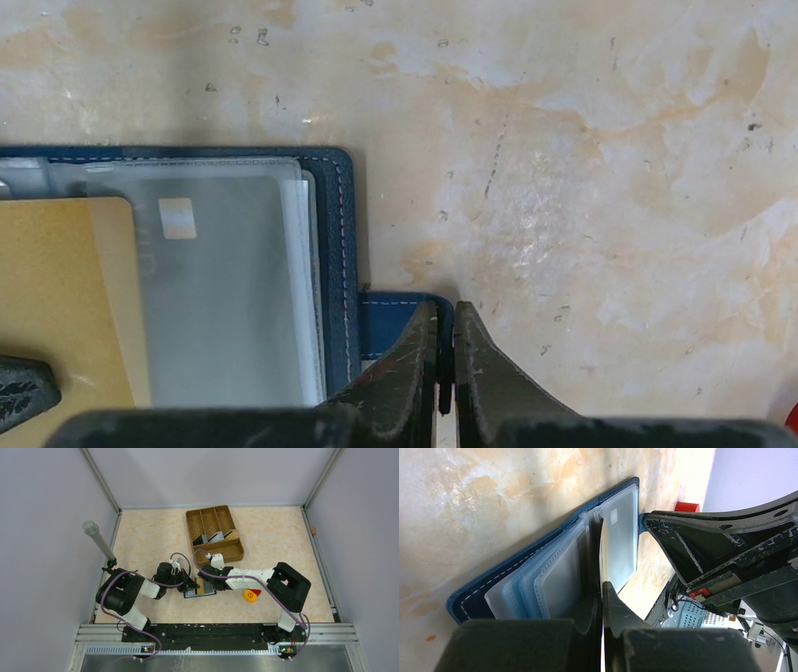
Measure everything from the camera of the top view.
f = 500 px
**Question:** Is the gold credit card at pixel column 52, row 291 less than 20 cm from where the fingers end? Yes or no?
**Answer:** yes

